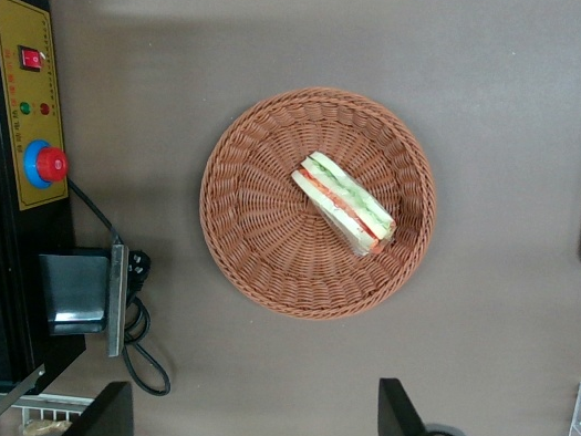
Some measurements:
[INFO] greater camera distance (the spot at 310,173, the spot at 515,344): spot at 515,344
[INFO] the spot at 433,44 distance from viewpoint (centimetres): 53.3
[INFO] measured depth of the spot at 305,96 (centimetres): 50.4
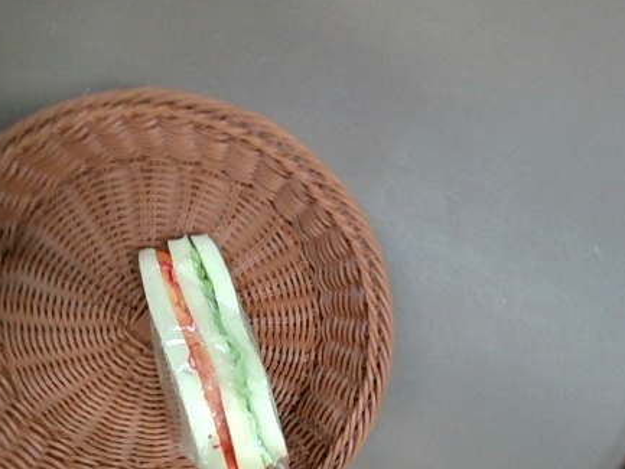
[INFO] the spot at 342,259 distance from viewpoint (centimetres): 34.9
[INFO] measured depth of the spot at 404,58 (centimetres): 38.6
